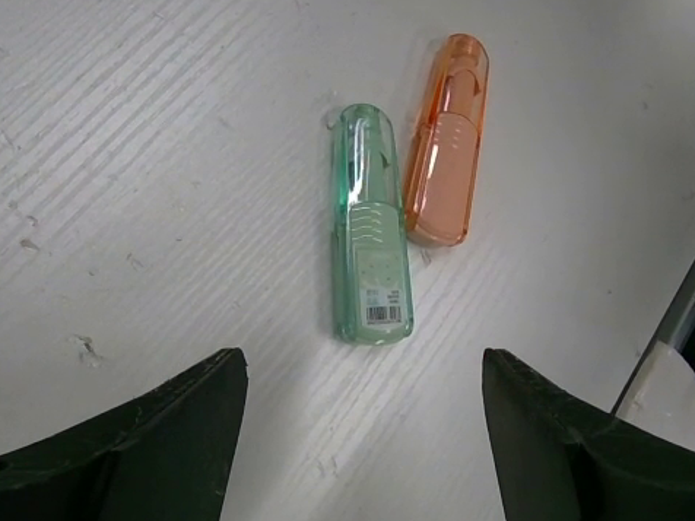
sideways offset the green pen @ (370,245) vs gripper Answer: Right 0.2 centimeters
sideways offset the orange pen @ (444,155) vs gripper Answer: Right 2.9 centimeters
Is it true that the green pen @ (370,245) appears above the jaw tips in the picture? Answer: Yes
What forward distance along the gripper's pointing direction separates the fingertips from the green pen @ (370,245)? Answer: Approx. 5.7 centimeters
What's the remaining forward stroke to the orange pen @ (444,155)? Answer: Approx. 9.3 centimeters
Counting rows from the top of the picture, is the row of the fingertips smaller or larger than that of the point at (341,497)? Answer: Smaller
